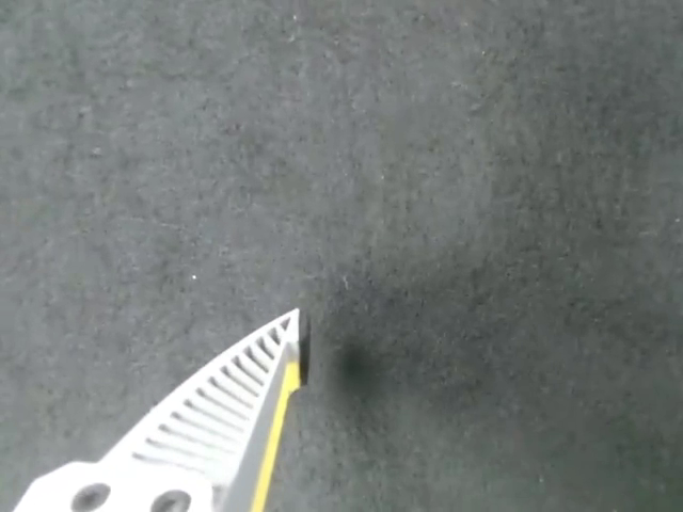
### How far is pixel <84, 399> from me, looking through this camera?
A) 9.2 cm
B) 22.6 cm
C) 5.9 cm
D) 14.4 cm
D

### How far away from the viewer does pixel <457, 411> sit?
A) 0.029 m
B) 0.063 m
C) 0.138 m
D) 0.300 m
C

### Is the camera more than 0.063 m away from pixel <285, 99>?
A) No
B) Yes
B

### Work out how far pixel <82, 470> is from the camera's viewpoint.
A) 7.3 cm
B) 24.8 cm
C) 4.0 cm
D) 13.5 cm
A

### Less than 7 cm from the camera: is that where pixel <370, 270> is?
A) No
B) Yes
A

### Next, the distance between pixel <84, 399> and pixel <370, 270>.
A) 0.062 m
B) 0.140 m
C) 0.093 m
C

